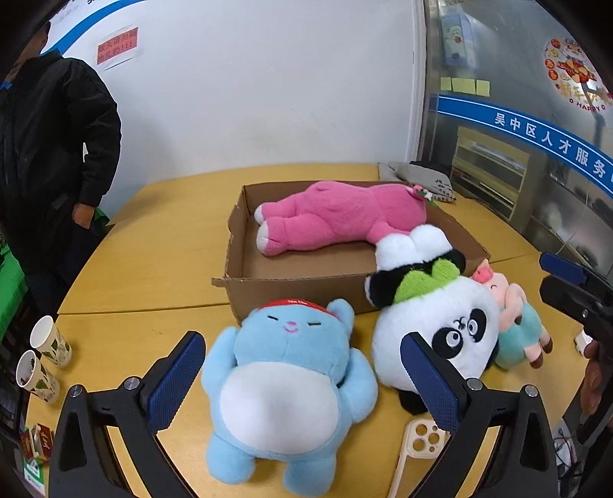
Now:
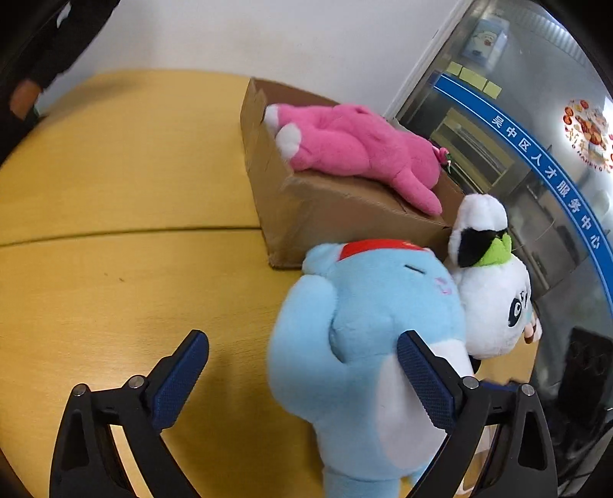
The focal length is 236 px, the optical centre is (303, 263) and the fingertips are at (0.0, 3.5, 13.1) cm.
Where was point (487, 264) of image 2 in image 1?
[403, 299]
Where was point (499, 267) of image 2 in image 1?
[418, 299]
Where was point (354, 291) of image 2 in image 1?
[238, 334]
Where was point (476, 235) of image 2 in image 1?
[387, 275]
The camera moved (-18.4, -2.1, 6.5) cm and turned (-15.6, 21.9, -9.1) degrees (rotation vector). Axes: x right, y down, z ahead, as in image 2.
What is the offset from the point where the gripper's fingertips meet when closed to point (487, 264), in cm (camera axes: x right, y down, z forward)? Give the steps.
Same point in image 1: (403, 299)
Lens distortion: too large to triangulate
Depth: about 18.9 cm
Right of the camera: about 19.0 cm
Down from the camera: about 0.1 cm
Offset = (right, down, depth) - fingertips = (19.0, 0.1, 18.9) - (0.0, 3.5, 13.1) = (19.0, -3.4, 5.8) cm
Is that point where the fingertips would close? no
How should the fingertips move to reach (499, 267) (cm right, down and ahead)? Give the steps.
Same point in image 1: (418, 299)
Lens distortion: too large to triangulate
Depth: about 18.1 cm
Right of the camera: about 20.2 cm
Down from the camera: about 0.4 cm
Offset = (right, down, depth) - fingertips = (20.2, 0.4, 18.1) - (0.0, 3.5, 13.1) = (20.2, -3.1, 5.0) cm
Is that point where the fingertips would close? no
